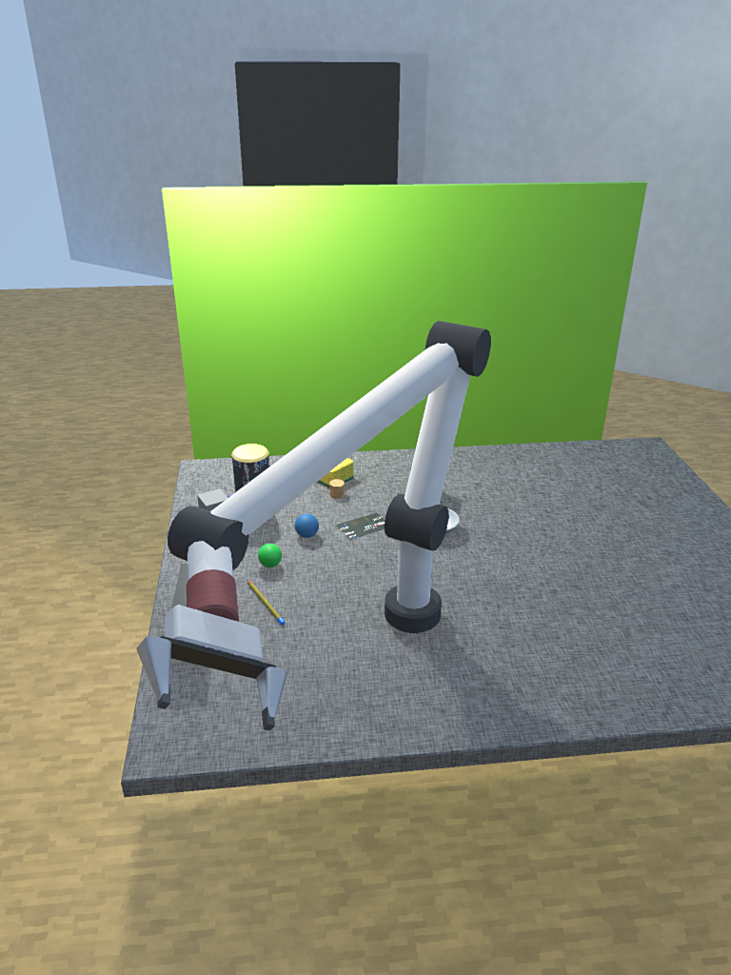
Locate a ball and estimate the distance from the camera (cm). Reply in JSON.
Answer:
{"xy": [269, 555], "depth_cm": 127.7}

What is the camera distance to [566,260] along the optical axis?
1819mm

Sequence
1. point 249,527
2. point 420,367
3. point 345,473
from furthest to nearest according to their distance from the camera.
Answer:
point 345,473 → point 420,367 → point 249,527

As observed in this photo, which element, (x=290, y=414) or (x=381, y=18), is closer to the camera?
(x=290, y=414)

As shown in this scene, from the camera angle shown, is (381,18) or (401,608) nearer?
(401,608)

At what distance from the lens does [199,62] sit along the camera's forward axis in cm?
485.4

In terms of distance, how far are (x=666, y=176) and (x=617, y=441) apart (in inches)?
103.94

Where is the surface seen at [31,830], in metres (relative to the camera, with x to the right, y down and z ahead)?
(-0.775, 0.797, 1.817)

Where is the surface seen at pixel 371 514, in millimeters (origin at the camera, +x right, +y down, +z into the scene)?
(11, 50, 1444)

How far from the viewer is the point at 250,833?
181.4 cm

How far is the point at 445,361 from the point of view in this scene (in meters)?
1.043

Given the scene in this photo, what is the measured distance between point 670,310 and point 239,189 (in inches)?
118.26

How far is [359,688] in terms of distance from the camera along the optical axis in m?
1.064

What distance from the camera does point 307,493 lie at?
4.951 ft

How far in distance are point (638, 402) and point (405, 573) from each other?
3142 mm

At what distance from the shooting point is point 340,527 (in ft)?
4.608

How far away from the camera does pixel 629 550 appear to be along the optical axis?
1.350 metres

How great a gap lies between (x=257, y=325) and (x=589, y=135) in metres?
2.812

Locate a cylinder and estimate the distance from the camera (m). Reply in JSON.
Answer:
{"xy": [337, 488], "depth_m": 1.481}
